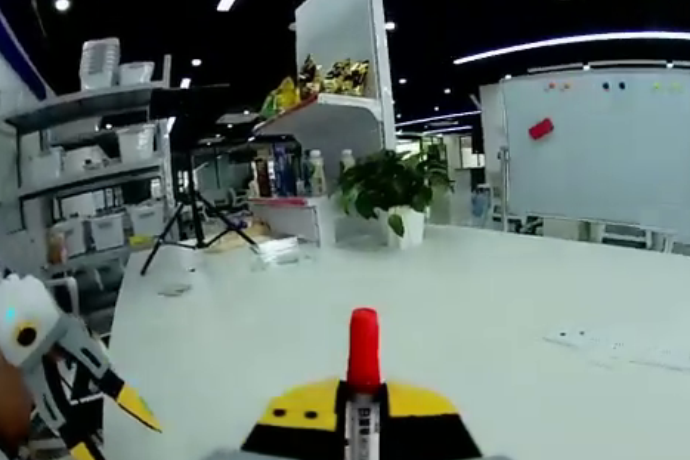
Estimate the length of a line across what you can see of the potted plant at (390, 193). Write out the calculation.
Physical span ≈ 24.7 cm
Edges: (373, 218), (419, 153)
Span in the image = √((419 - 373)² + (218 - 153)²) = 80 px
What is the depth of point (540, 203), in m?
1.139
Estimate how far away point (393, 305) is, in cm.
57.1
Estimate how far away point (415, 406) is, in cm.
8.5
